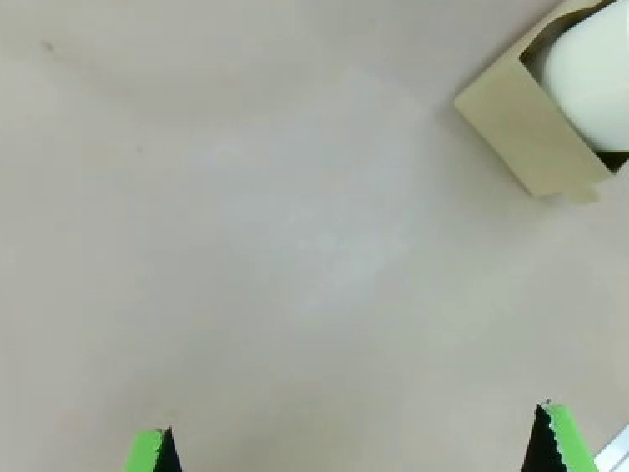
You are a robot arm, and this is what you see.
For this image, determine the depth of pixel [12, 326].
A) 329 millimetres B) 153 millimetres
A
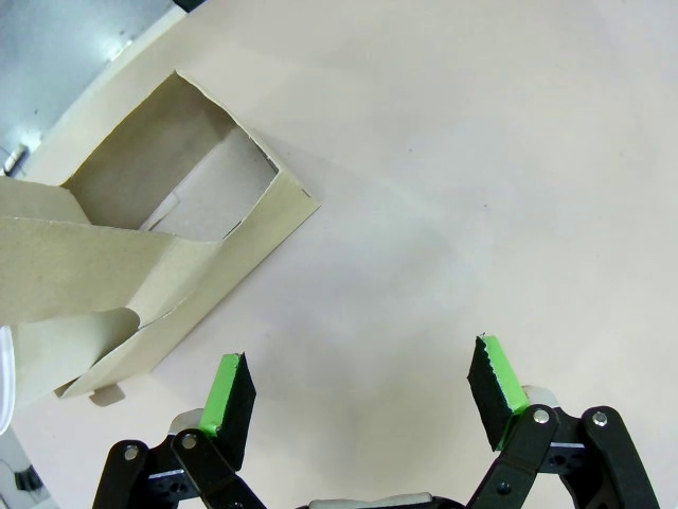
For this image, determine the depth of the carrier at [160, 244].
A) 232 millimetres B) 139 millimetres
B
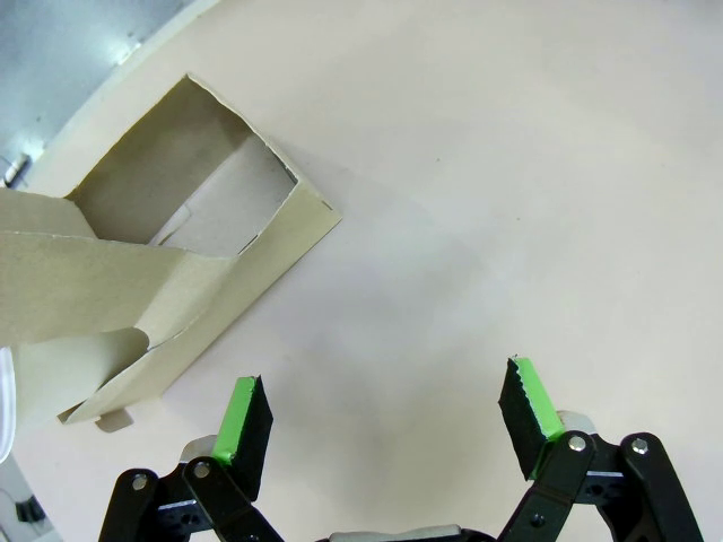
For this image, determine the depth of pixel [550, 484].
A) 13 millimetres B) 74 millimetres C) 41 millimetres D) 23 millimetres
B
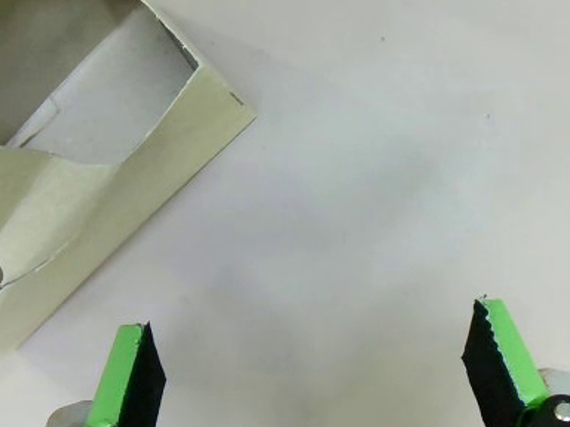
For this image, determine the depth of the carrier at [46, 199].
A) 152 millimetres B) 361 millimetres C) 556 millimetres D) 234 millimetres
A
